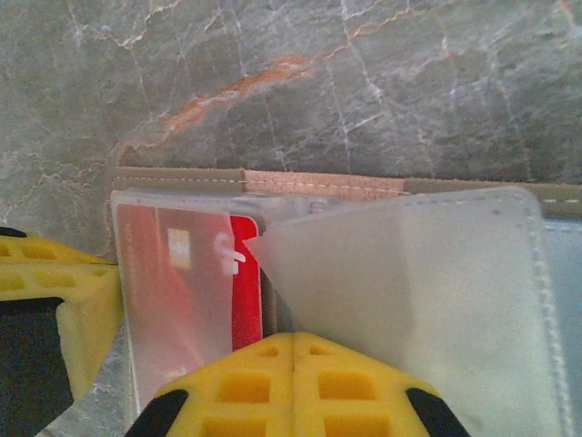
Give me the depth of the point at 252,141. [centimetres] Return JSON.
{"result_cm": 9.6}
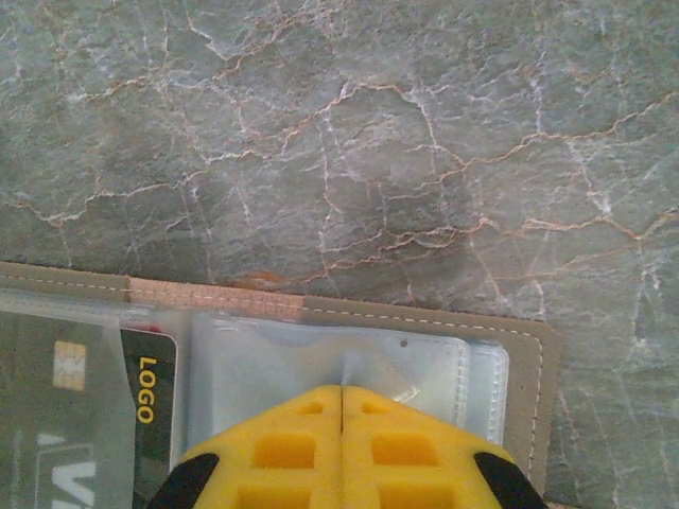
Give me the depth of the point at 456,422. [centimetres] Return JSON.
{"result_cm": 9.1}
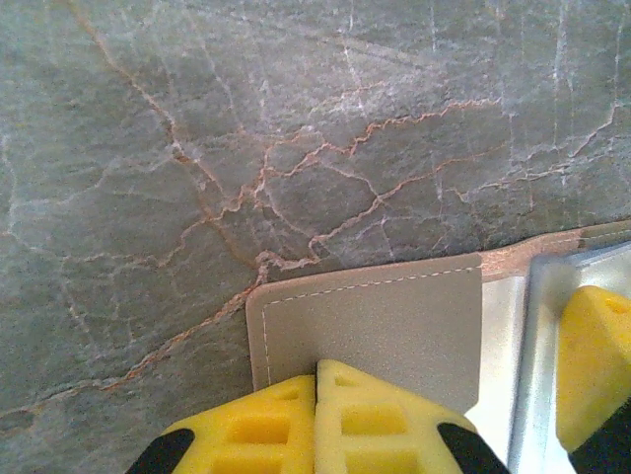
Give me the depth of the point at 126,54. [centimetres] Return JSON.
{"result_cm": 6.5}
